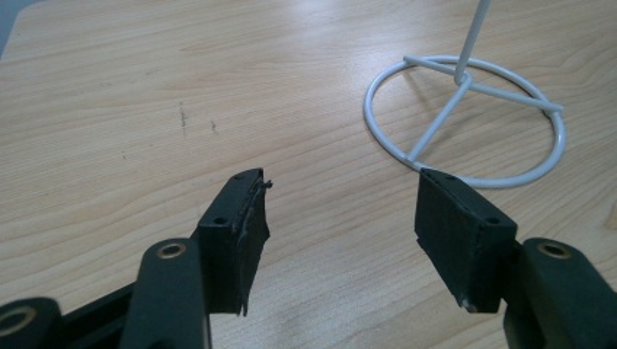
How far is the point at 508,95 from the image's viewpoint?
8.50 inches

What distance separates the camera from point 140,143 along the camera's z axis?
225mm

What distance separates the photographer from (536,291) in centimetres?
5.8

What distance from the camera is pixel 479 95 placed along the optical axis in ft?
0.80

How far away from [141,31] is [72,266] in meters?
0.26

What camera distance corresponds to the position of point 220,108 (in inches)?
9.68

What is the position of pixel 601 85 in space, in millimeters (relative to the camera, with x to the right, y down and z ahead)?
(230, -71, 247)

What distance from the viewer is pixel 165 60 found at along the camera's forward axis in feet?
0.95

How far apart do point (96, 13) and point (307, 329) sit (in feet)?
1.33

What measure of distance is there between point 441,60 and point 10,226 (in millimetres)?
330

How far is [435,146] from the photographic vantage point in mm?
212

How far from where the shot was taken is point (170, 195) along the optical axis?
196 millimetres

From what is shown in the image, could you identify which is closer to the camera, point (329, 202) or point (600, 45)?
point (329, 202)

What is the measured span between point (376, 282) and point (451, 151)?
0.345 feet

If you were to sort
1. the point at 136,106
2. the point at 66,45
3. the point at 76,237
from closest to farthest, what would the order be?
1. the point at 76,237
2. the point at 136,106
3. the point at 66,45

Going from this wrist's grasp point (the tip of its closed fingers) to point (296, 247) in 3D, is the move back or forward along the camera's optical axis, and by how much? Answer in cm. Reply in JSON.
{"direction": "forward", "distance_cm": 6.0}

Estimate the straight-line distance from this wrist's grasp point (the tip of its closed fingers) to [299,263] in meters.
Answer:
0.07

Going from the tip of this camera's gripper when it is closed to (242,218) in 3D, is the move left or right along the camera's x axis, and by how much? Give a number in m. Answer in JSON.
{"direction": "left", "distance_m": 0.026}

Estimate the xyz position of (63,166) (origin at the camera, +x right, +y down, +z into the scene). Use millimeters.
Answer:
(-168, -6, 214)

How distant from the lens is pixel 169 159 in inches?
8.46

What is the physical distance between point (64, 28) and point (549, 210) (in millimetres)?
465

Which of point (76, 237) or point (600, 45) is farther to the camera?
point (600, 45)

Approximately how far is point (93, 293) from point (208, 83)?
17.5 cm

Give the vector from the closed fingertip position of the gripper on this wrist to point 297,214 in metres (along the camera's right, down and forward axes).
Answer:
(-0.016, 0.021, 0.073)

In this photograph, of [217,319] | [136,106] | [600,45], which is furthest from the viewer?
[600,45]

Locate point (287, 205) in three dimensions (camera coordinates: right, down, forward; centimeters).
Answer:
(-1.3, 1.8, 18.9)
